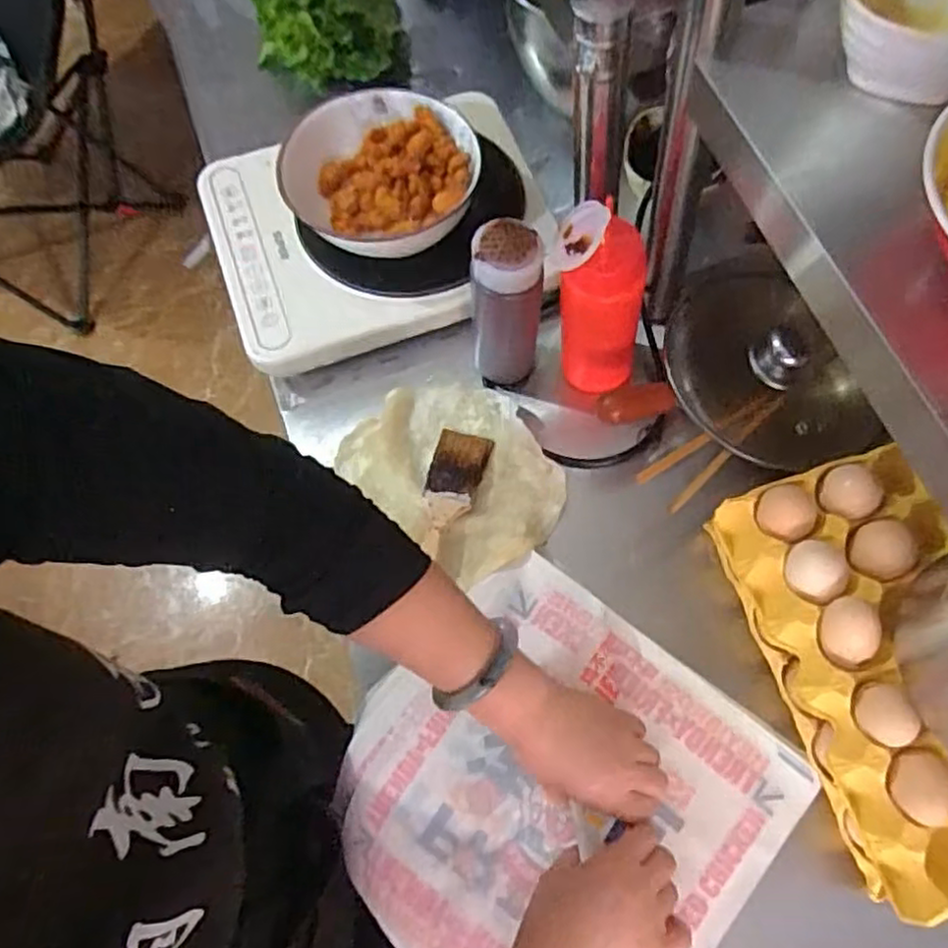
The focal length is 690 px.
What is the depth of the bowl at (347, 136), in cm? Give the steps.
Endpoints: (276, 172), (481, 172)
Real size ≈ 18.9 cm
Size in the image = 481 - 276 = 205 px
Depth = focal length * real size / size in the image = 690 * 18.9 / 205 = 63.6 cm
